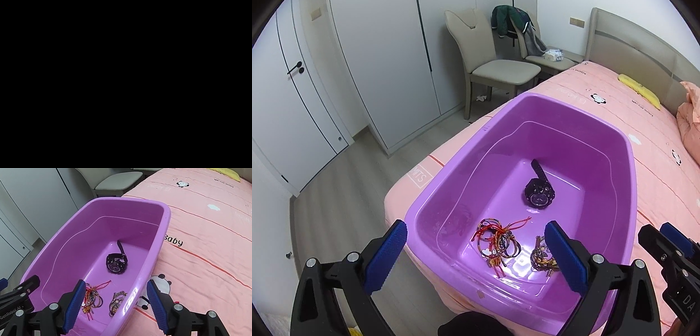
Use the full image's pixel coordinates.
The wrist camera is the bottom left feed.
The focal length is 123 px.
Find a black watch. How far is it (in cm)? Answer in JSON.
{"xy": [116, 264], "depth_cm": 36.4}
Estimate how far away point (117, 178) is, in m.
1.041
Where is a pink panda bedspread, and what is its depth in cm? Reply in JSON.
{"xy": [215, 242], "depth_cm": 35.6}
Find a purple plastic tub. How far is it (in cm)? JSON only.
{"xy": [163, 229], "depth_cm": 21.3}
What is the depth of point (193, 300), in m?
0.273
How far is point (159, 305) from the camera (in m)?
0.085
